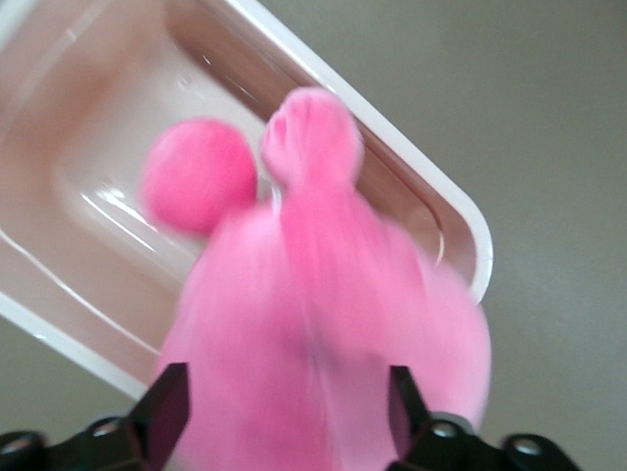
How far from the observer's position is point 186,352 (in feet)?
0.631

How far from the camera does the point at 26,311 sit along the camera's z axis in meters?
0.284

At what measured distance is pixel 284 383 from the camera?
19.1 cm

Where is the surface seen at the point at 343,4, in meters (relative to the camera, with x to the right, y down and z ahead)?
(0.028, -0.209, 0.376)

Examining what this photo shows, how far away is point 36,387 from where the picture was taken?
0.413 m

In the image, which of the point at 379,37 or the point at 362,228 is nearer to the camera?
the point at 362,228

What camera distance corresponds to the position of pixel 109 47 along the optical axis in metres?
0.342

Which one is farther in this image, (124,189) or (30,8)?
(124,189)

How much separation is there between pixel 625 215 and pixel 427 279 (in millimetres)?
381

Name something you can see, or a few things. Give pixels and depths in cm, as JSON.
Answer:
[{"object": "toy", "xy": [330, 293], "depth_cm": 19.1}]

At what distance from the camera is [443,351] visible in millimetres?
196

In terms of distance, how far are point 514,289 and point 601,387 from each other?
0.579 ft

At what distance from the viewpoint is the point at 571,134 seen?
0.426m

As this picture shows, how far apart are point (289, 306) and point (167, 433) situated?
74 millimetres

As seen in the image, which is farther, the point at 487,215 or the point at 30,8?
the point at 487,215

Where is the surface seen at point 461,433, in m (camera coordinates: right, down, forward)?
(0.038, 0.051, 0.108)

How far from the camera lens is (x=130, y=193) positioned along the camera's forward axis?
38.5 cm

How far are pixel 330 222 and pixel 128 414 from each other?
113mm
